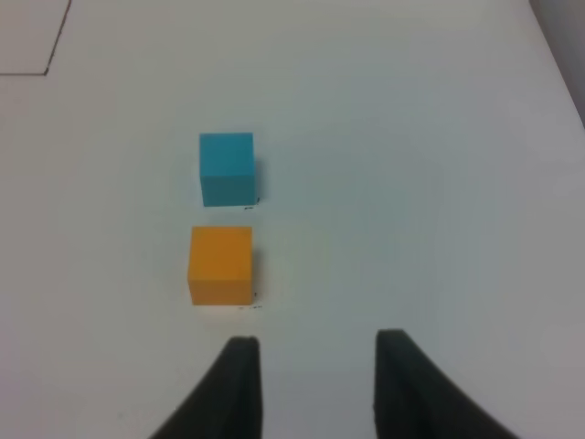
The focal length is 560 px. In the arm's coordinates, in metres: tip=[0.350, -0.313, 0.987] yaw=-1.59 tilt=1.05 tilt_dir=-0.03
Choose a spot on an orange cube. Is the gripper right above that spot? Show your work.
Orange cube: pixel (220, 265)
Where the gripper would land: below the image
Error right in the image ≈ -0.040 m
Error up in the image ≈ 0.147 m
Image right, in the arm's axes = (cos(yaw), sin(yaw)) = (cos(-1.59), sin(-1.59)) = (-0.019, -1.000)
Image up, in the arm's axes = (-sin(yaw), cos(yaw)) = (1.000, -0.019)
Move = error right · image right + error up · image up = -0.040 · (-0.019, -1.000) + 0.147 · (1.000, -0.019) = (0.148, 0.037) m
New position = tip + move = (0.350, -0.313) + (0.148, 0.037) = (0.498, -0.276) m
Length of the move = √(0.148² + 0.037²) = 0.153 m
Lined up (within 0.02 m)? 0.153 ≥ 0.02, so no
